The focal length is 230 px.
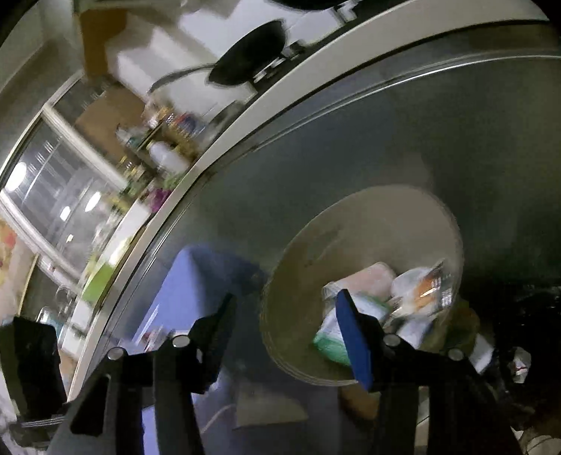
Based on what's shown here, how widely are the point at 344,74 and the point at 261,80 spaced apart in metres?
0.425

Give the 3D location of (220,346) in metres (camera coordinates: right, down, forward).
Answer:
(-0.027, 0.052, 0.090)

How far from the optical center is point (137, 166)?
1.065 meters

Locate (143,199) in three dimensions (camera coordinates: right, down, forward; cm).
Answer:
(-79.4, -17.2, 116.1)

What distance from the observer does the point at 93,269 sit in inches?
39.71

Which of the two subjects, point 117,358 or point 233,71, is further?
point 233,71

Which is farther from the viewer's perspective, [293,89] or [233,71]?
[233,71]

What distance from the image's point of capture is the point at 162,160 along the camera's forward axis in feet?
3.443

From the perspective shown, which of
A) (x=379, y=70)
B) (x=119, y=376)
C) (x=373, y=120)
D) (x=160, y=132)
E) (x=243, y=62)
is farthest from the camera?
(x=160, y=132)

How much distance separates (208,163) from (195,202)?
167 millimetres

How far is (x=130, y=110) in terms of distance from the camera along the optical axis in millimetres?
1148

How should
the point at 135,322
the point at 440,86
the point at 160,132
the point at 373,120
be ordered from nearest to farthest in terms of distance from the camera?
the point at 440,86, the point at 373,120, the point at 135,322, the point at 160,132

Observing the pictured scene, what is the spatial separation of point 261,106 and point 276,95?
0.055 metres

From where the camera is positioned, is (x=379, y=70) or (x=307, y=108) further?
(x=307, y=108)

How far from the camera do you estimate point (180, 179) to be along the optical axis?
915 mm

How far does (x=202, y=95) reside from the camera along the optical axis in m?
1.090

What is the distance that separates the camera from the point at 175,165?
107.2 cm

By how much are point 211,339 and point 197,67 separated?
622 mm

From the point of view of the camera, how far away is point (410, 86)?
0.237 metres

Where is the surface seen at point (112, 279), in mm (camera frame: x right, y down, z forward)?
(-623, 180, 671)

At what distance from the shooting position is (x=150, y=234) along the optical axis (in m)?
0.758

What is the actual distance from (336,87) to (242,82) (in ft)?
1.540

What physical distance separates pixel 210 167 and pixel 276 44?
511 mm
